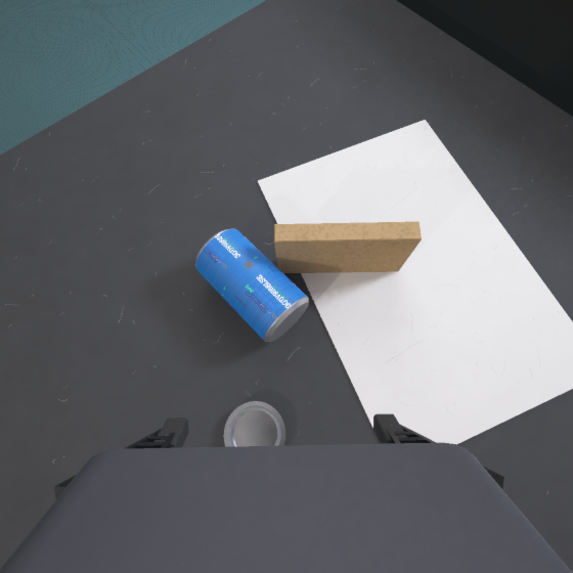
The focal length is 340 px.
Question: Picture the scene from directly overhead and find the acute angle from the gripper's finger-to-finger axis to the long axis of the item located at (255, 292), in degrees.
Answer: About 47 degrees

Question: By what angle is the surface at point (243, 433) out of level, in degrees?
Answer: About 0 degrees

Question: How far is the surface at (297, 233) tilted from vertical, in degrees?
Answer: About 90 degrees

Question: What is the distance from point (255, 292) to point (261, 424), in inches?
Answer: About 5.5 inches

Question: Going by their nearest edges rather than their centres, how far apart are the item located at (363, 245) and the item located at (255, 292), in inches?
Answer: About 0.2 inches

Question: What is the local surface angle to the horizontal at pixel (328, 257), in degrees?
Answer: About 90 degrees

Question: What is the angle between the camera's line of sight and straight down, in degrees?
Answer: About 20 degrees

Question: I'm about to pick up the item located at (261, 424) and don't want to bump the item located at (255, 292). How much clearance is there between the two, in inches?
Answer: About 2.5 inches

